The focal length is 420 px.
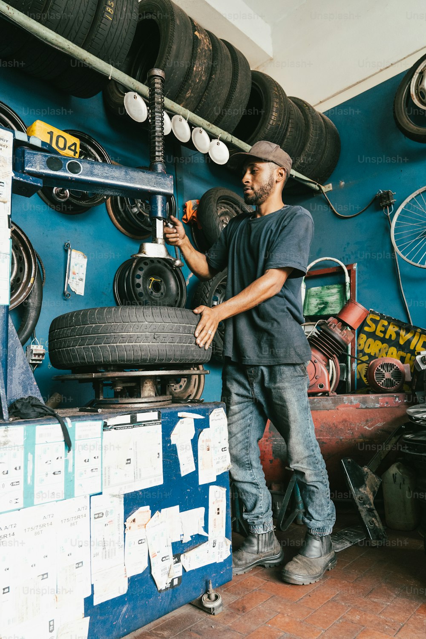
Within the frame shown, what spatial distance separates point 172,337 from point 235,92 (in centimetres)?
244

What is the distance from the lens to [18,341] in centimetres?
121

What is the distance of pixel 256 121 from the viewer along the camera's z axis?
12.1ft

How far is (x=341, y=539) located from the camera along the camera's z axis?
1960 mm

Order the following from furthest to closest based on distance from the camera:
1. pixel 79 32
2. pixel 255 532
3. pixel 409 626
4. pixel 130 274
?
pixel 130 274 > pixel 79 32 > pixel 255 532 > pixel 409 626

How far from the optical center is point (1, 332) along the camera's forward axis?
1.12 metres

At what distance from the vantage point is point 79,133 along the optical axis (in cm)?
280

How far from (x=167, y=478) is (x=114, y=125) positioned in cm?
273

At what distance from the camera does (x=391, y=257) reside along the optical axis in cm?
354

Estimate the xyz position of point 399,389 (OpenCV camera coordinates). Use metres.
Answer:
(1.23, 0.46, 2.77)

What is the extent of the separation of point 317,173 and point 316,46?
60.9 inches

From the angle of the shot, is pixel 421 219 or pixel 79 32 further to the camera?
pixel 421 219

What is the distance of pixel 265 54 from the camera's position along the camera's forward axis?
4.64m

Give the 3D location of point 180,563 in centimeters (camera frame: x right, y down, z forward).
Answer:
(-10, 76, 131)

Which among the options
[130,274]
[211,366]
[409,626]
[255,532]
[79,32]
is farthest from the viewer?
[211,366]

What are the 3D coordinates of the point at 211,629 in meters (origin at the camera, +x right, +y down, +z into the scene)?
(0.00, 0.95, 1.29)

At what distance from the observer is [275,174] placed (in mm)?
1862

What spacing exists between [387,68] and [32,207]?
3327mm

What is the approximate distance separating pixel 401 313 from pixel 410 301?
0.40 feet

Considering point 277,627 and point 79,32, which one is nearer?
point 277,627

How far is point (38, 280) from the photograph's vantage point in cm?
245

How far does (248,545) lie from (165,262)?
203cm
